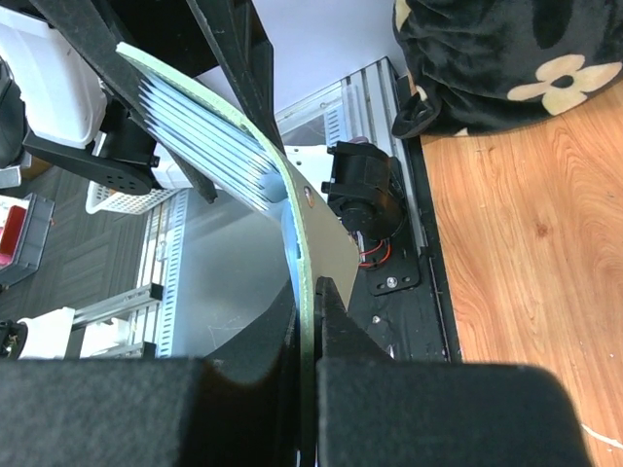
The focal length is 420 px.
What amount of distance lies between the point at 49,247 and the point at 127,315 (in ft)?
8.983

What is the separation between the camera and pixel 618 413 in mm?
360

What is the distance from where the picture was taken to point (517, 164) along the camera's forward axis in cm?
50.1

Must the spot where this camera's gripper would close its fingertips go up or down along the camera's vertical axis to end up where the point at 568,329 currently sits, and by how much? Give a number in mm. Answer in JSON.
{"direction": "down", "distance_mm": 78}

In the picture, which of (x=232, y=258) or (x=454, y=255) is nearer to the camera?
(x=454, y=255)

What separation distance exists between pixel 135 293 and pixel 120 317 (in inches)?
3.09

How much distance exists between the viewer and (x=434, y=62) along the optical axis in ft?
1.692

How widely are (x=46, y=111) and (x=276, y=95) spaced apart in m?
0.446

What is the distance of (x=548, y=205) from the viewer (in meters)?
0.461

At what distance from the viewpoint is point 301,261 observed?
0.377 feet

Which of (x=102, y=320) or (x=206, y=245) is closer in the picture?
(x=206, y=245)

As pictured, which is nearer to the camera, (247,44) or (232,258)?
(247,44)

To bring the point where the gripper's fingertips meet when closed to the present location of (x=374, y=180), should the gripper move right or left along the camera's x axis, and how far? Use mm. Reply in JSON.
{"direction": "right", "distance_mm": 68}

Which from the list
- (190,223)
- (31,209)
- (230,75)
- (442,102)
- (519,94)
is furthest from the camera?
(31,209)

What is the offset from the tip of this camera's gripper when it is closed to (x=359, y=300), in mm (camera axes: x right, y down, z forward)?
(63, 69, 403)

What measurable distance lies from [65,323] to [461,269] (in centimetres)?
80.6

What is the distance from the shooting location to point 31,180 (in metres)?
3.846

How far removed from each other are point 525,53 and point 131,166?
427mm

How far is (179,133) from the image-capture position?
15.7 cm

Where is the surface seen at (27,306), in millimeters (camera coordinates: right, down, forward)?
(-1934, 501, 2927)

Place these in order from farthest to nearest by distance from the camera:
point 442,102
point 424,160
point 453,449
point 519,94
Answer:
1. point 424,160
2. point 442,102
3. point 519,94
4. point 453,449

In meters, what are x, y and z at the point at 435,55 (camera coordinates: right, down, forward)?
(0.154, -0.220, 0.509)

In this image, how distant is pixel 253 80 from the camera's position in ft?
0.543

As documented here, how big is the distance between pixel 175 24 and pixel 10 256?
3472 millimetres

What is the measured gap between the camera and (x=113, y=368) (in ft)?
0.114

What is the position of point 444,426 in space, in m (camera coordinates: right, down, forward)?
(0.010, 0.014, 0.031)

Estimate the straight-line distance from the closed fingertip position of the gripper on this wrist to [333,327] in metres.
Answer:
0.054
